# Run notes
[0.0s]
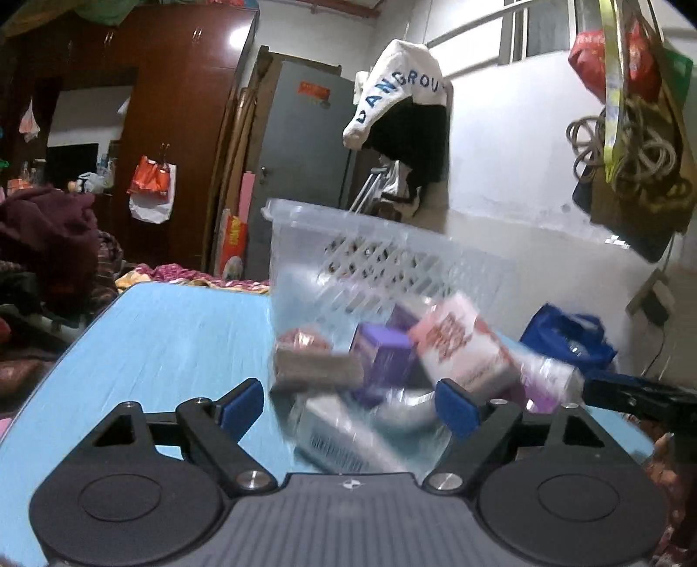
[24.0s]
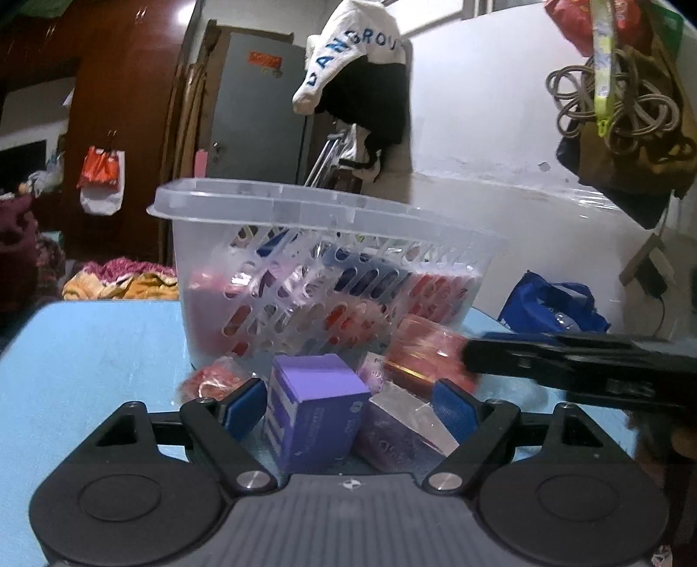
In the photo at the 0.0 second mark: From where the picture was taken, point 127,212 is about 1880 mm away.
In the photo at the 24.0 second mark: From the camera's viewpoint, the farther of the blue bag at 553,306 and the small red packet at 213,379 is the blue bag.
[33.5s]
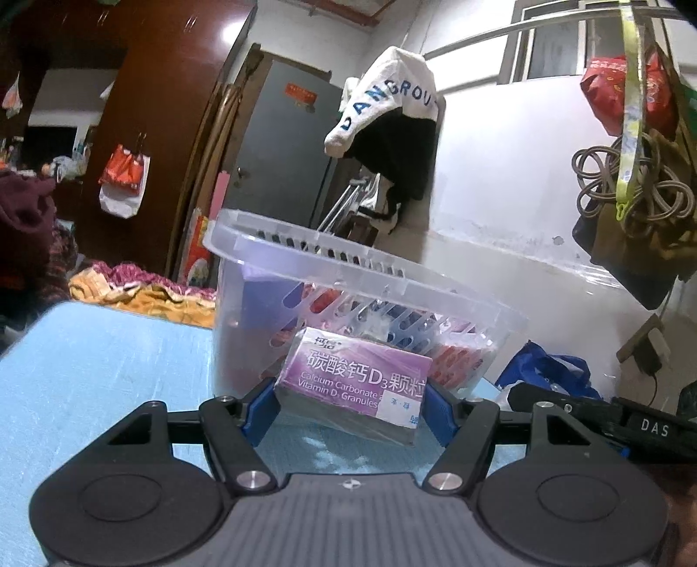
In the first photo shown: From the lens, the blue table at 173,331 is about 276 mm away.
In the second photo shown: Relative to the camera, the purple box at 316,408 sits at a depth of 140 mm.
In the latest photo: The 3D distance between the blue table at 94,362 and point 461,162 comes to 1296 mm.
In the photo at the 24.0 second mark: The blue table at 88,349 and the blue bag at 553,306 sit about 848 mm from each other.
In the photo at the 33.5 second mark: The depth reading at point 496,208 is 957 mm.
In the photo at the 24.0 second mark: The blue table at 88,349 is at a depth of 201 mm.
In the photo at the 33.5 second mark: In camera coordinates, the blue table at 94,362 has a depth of 196 mm.
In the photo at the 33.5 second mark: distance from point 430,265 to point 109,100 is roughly 2342 mm
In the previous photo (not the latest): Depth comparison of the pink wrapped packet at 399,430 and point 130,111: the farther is point 130,111.
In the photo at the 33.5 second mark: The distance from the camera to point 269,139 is 2250 mm.
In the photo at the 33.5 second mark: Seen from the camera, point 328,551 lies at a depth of 42 mm.
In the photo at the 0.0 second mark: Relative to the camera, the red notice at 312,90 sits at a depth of 2245 mm.
